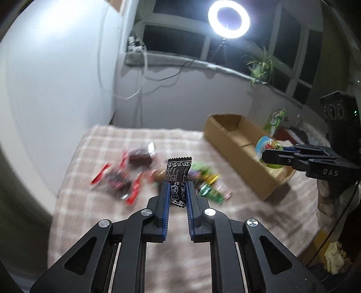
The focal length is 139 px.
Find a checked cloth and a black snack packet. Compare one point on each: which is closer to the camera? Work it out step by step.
Checked cloth: at (113, 140), depth ~ 30.8 cm
Black snack packet: at (178, 173), depth ~ 12.9 cm
Comparison: 12.9 < 30.8
Closer to the camera: black snack packet
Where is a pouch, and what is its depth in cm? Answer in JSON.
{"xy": [265, 142], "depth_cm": 16.3}
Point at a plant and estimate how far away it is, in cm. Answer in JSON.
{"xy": [261, 65], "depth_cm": 64.1}
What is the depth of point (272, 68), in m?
0.64
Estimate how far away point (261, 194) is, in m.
0.25
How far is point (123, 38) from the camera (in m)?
0.50
